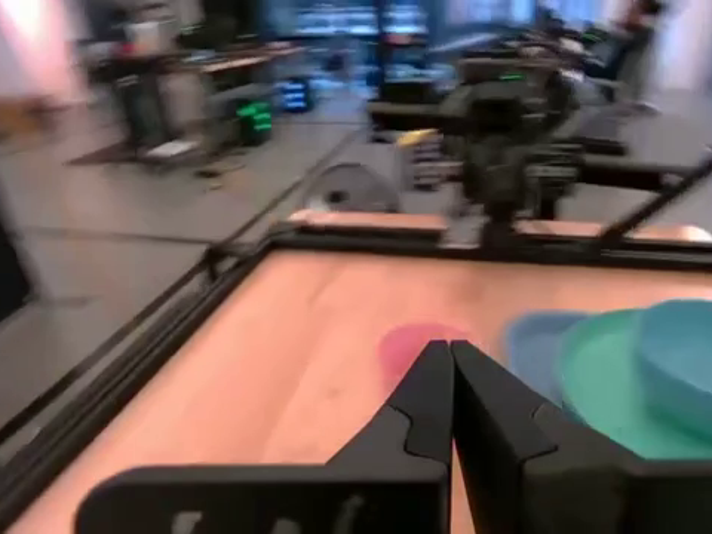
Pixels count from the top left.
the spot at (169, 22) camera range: 380.3 centimetres
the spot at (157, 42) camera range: 368.9 centimetres
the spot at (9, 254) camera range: 212.3 centimetres
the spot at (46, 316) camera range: 211.3 centimetres
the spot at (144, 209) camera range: 321.9 centimetres
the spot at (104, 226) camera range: 298.9 centimetres
